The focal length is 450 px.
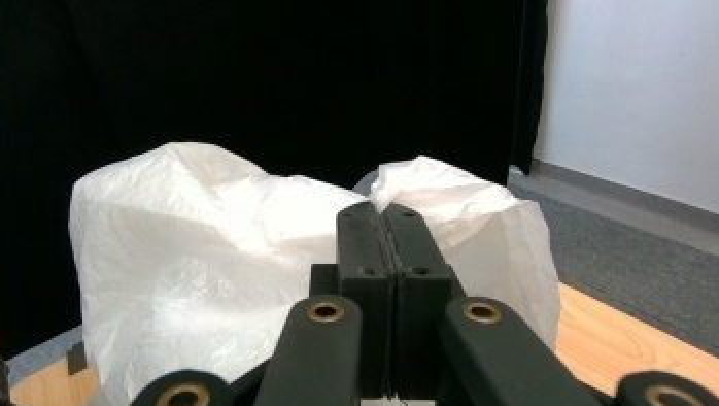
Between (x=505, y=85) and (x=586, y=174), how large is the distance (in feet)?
2.19

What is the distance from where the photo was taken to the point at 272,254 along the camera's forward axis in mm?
136

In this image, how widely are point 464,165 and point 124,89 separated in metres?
1.15

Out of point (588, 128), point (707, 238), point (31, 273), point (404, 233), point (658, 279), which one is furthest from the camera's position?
point (588, 128)

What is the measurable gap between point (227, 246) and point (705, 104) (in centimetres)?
176.3

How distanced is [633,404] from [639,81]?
71.82 inches

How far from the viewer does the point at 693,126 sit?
1.51 m

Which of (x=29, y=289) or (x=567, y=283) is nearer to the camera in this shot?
(x=29, y=289)

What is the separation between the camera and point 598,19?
1.58 meters

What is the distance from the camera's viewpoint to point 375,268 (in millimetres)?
82

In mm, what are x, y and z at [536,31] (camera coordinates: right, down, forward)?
(621, -601, 1619)

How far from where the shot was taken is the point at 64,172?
1063 mm

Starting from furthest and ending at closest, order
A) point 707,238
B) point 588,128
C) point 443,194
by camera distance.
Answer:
point 588,128 → point 707,238 → point 443,194

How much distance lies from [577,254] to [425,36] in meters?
0.90

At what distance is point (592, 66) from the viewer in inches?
65.50

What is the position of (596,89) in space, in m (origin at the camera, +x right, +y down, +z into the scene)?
(0.866, -0.414, 1.690)

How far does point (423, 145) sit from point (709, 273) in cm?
99.3

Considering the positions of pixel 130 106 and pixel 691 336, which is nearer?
pixel 130 106

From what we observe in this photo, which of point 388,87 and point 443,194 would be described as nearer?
point 443,194

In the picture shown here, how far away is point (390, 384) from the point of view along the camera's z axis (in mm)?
83

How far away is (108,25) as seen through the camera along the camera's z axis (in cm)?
101.4

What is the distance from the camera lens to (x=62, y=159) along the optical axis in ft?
3.45

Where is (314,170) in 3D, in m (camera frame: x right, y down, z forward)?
(-0.154, -0.109, 1.503)
